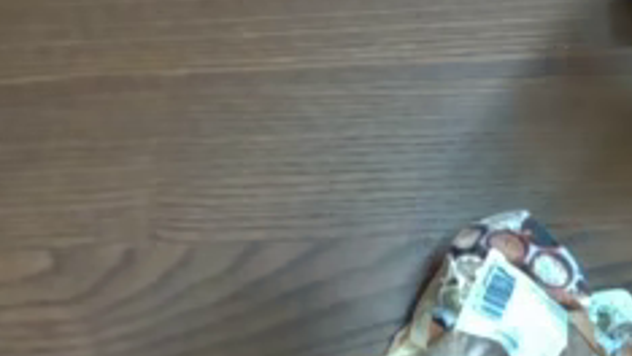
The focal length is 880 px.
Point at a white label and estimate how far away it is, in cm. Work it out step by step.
Pixel: (509, 311)
Opposite edges: (473, 288), (564, 341)
Apparent size = sqrt((564 - 473)^2 + (341 - 288)^2) = 105 px
Physical size ≈ 4.8 cm
Distance from the camera = focal length * physical size / apparent size = 880 * 4.8 / 105 = 40.2 cm
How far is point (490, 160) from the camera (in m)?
0.45
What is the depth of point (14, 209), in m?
0.44
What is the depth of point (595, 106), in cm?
46.1
